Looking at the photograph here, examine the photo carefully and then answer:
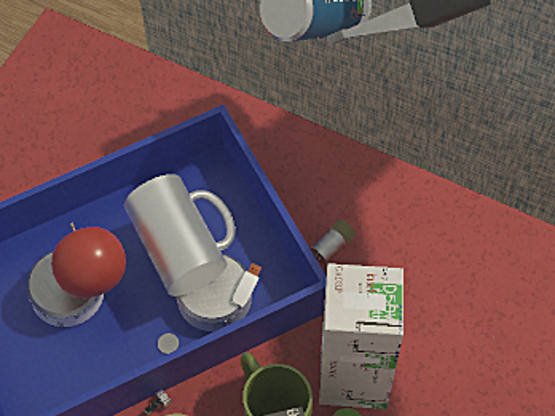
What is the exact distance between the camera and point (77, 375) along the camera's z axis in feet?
4.353

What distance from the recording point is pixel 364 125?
1862mm

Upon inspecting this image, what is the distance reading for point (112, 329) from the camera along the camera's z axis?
1.352 m

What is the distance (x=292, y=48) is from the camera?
1779mm

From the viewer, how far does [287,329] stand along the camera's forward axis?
134.8cm

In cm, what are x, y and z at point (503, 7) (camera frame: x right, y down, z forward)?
(27.6, -24.6, 147.8)

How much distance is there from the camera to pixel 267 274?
138.3 centimetres

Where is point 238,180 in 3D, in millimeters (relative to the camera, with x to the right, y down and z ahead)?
(-47, -32, 1441)

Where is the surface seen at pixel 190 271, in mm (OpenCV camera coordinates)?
(-92, 68, 1275)

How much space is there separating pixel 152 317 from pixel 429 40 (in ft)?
1.796

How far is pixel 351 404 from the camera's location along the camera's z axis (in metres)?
1.305

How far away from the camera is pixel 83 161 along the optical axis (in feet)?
4.782

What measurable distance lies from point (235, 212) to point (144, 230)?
0.152 m

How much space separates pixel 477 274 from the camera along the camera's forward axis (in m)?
1.386
